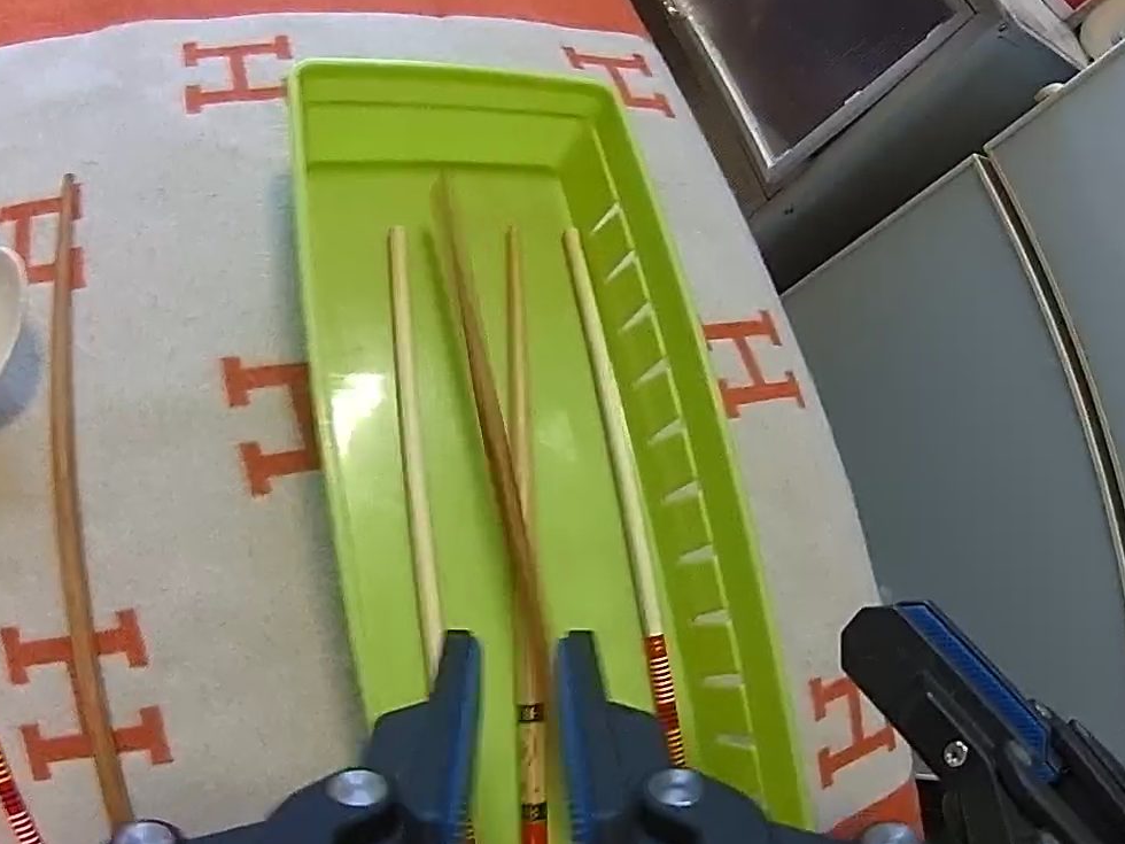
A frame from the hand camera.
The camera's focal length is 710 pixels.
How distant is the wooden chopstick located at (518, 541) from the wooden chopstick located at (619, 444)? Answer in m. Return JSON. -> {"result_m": 0.051}
